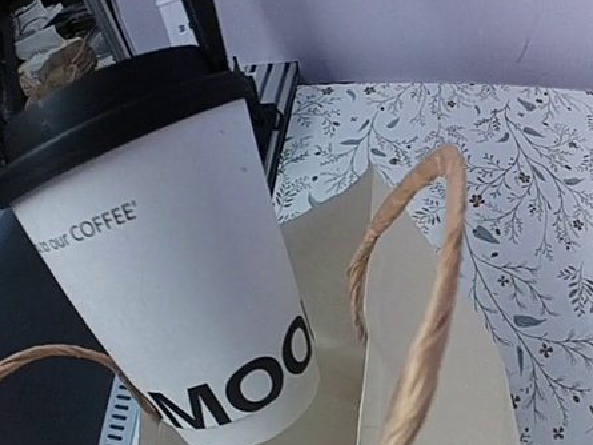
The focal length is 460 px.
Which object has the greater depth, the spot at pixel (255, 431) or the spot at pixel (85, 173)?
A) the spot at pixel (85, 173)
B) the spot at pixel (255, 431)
B) the spot at pixel (255, 431)
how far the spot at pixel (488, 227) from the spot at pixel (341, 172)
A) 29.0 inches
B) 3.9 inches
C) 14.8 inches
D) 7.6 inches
D) 7.6 inches
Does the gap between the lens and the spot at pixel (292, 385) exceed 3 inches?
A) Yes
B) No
A) Yes
